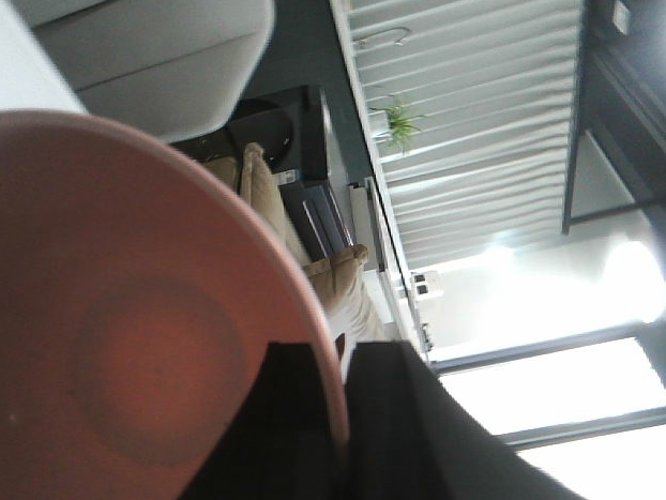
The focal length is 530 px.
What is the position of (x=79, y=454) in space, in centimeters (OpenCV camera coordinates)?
(-7.8, 6.3, 16.4)

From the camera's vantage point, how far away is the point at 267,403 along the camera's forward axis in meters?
0.09

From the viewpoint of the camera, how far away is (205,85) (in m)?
0.96

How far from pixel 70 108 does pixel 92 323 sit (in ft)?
1.46

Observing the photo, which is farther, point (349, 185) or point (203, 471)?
point (349, 185)

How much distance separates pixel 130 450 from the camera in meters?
0.17

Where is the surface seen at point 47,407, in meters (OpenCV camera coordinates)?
(-0.088, 0.049, 0.165)

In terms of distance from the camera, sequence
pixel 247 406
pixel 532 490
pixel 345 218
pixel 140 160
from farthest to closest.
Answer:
pixel 345 218 > pixel 140 160 > pixel 247 406 > pixel 532 490

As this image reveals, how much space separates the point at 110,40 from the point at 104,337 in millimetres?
905

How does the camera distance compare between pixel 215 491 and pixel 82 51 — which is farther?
pixel 82 51

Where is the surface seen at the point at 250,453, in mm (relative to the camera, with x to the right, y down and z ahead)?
(-12, 30, 80)

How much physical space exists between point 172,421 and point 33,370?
1.78 inches

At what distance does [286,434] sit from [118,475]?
106mm

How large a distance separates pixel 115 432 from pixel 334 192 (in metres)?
1.72

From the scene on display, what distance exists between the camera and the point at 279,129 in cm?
192.3

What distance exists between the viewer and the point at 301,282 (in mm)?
98

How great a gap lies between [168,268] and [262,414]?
8.3cm

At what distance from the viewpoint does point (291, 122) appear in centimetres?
195.3

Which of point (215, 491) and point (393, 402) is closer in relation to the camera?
point (215, 491)

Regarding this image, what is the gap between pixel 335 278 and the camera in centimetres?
164.3

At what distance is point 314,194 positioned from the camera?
5.881 ft

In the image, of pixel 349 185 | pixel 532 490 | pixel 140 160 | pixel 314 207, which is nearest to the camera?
pixel 532 490

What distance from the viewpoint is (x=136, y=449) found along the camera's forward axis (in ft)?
0.55
